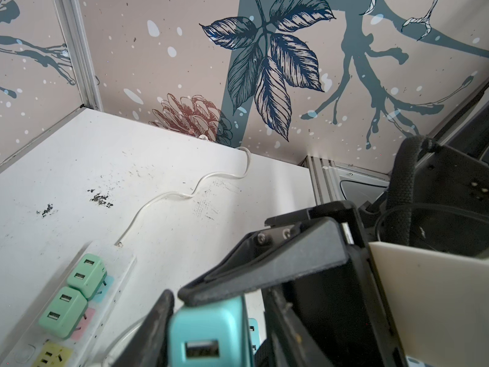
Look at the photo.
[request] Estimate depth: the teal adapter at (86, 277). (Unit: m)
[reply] 0.263 m
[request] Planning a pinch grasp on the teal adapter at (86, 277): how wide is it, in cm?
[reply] 3.9 cm
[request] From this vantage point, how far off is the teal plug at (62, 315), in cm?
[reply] 23.3 cm
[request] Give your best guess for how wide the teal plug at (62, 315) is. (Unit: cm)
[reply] 4.0 cm
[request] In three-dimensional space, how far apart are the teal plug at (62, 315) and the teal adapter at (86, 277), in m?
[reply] 0.041 m
